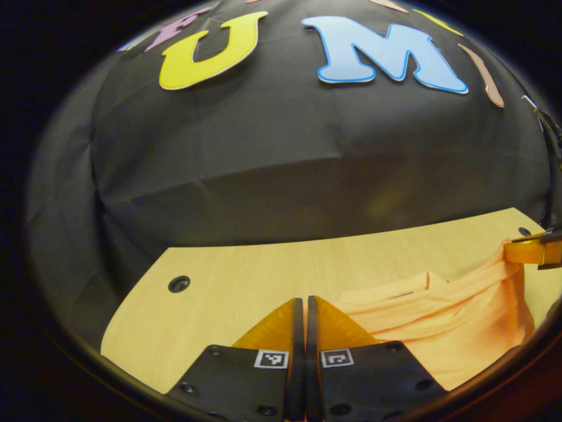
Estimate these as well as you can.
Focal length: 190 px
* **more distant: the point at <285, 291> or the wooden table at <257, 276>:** wooden table at <257, 276>
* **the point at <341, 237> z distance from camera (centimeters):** 39.6
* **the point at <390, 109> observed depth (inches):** 10.0
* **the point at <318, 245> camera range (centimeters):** 36.6
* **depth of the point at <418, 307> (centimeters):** 15.3
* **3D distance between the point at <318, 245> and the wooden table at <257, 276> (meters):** 0.139
